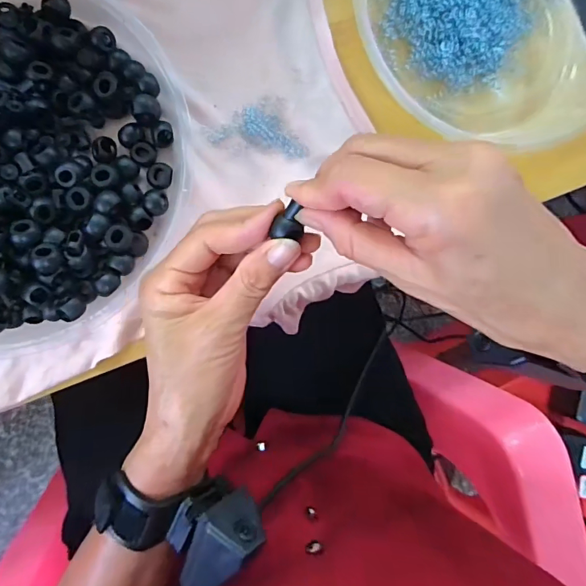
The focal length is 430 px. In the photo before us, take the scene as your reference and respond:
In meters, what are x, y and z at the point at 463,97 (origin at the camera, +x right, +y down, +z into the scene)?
(0.126, -0.149, 0.319)

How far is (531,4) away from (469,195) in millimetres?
280

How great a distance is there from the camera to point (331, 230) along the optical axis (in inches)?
7.88

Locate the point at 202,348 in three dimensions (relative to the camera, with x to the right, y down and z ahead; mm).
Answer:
(-46, 25, 217)

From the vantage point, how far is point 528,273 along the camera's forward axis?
0.556 feet

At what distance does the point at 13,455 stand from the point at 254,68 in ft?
2.625

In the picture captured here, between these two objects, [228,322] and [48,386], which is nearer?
[228,322]

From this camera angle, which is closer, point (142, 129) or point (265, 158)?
point (142, 129)

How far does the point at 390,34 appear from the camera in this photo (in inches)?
11.78

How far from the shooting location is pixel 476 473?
455mm

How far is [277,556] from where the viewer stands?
29.8cm

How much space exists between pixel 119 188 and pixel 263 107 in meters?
0.116

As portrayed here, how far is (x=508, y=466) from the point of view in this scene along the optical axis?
0.402m

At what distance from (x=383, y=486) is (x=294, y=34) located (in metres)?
0.340

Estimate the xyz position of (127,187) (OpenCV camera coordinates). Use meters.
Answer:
(-0.109, -0.070, 0.261)

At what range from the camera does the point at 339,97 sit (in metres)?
0.297

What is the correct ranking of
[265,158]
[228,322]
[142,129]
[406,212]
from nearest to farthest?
1. [406,212]
2. [228,322]
3. [142,129]
4. [265,158]

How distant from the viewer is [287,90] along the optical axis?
289 mm

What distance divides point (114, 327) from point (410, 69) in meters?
0.280

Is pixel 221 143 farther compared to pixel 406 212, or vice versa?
pixel 221 143

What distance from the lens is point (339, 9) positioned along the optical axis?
0.301 meters

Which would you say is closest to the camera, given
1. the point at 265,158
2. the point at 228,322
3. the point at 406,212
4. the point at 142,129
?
the point at 406,212

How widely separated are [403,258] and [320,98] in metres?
0.165
